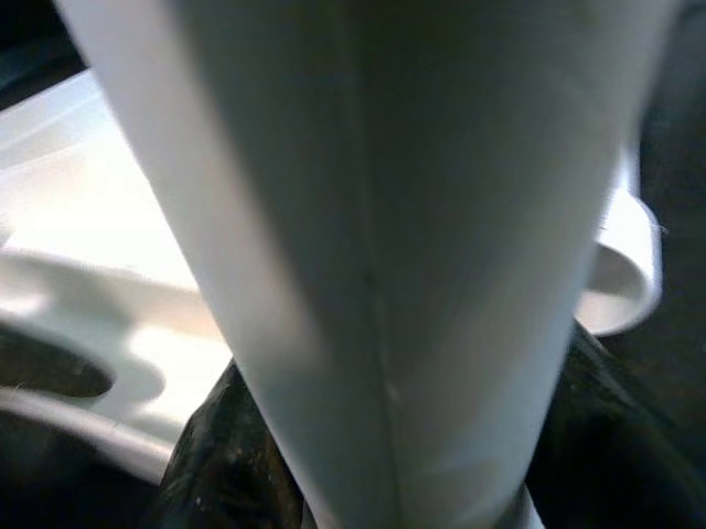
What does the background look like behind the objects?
The background is very dark, and it isn't clear what surface or place it is.
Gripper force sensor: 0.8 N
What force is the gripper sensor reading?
The gripper force sensor reads 0.8 N.
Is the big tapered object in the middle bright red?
No, it's white or pale grey.
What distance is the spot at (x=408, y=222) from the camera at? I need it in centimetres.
Approximately 5 cm.
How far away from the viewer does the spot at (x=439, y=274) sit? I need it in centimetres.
It's about 5 cm away.
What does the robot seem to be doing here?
It seems to be holding or reaching for an object right in front of the camera, but the exact task isn't clear.
